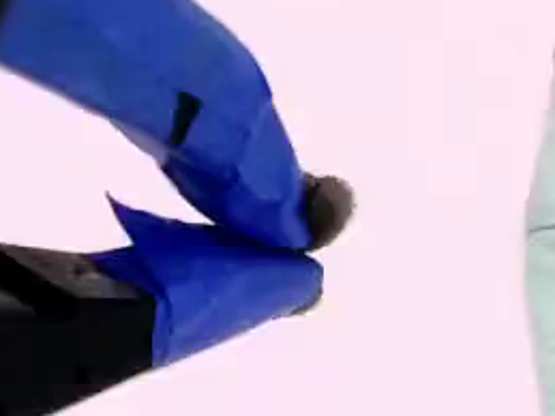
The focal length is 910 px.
Prompt: Along the viewing direction, how far away is pixel (313, 65)?
Response: 306 mm.

Prompt: Along the viewing direction, how far away is pixel (296, 342)?
Response: 254 mm.

Prompt: Along the viewing direction, how far away is pixel (367, 106)?
Response: 277 mm.

Prompt: Along the viewing direction, how far away is pixel (431, 406)?
Response: 212 mm.

Prompt: Along the viewing direction, how far away is pixel (500, 228)?
Response: 220 mm.

Prompt: Along the viewing direction, how far away is pixel (448, 256)?
Response: 229 mm.

Prompt: Pixel (348, 56): less than 600 mm from camera? (yes/no)
Response: yes

Prompt: What's the 3D distance pixel (431, 406) to pixel (313, 65)?
Response: Estimated: 141 mm.

